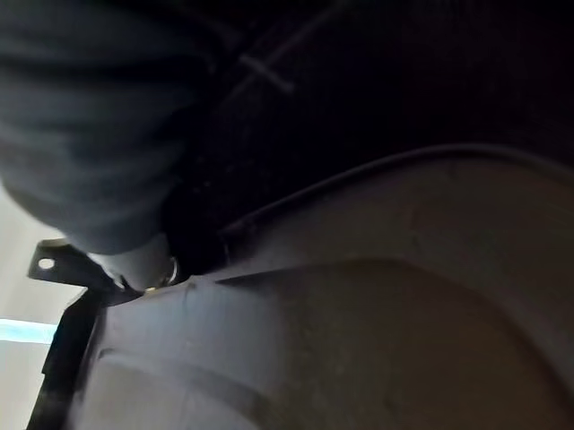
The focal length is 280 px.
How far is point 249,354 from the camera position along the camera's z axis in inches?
2.96

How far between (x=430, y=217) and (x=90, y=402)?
15.1cm

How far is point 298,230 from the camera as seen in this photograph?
3.10 inches

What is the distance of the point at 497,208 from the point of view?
2.42 inches

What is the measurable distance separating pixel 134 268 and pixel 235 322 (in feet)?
0.11

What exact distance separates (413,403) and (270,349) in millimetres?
33

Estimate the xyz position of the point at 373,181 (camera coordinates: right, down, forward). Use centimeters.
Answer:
(2.6, -1.2, 7.4)

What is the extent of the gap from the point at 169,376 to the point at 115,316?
42 millimetres

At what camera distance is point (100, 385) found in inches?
4.70

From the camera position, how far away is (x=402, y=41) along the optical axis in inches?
2.16

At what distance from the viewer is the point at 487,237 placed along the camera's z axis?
0.06 meters

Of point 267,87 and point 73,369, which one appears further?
point 73,369

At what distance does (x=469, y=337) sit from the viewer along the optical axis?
0.06 metres

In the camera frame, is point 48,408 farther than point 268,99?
Yes

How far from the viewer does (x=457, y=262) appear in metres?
0.06

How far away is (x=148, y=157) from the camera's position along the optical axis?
0.06 metres

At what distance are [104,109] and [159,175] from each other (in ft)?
0.07

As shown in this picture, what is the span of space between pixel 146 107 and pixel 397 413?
0.266 feet

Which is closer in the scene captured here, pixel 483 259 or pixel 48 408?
pixel 483 259

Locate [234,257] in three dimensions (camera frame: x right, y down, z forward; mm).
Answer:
(-12, 9, 85)

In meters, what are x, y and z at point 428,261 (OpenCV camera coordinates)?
(0.036, 0.008, 0.066)
